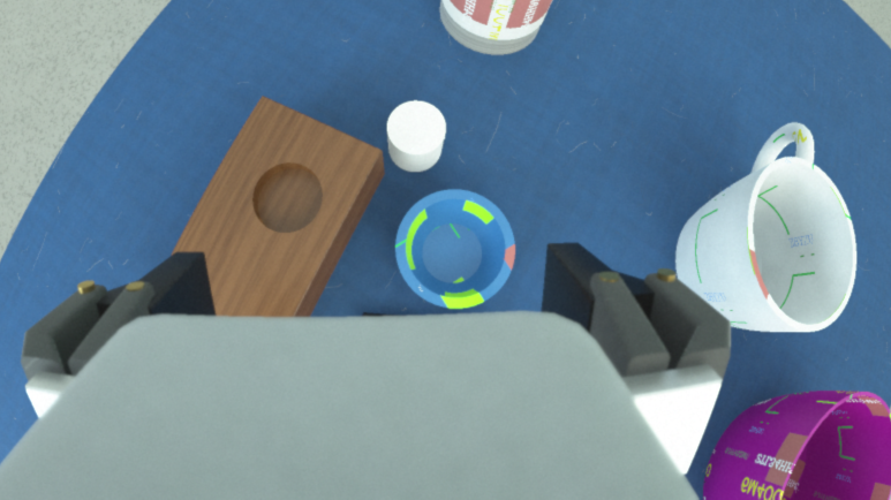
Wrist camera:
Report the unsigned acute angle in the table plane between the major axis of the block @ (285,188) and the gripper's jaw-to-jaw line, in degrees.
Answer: roughly 62 deg
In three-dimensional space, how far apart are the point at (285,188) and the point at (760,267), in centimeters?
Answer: roughly 25.7 centimeters
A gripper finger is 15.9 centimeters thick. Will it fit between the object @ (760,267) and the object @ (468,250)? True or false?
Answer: false
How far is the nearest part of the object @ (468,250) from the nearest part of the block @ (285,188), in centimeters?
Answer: roughly 2.0 centimeters
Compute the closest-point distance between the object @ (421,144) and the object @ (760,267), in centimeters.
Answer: roughly 12.9 centimeters
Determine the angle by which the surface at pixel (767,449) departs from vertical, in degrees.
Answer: roughly 3 deg
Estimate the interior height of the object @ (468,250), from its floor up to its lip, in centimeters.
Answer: roughly 1.6 centimeters
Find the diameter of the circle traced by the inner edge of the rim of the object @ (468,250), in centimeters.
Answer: roughly 4.3 centimeters
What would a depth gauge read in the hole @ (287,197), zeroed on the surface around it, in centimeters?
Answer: roughly 0.8 centimeters
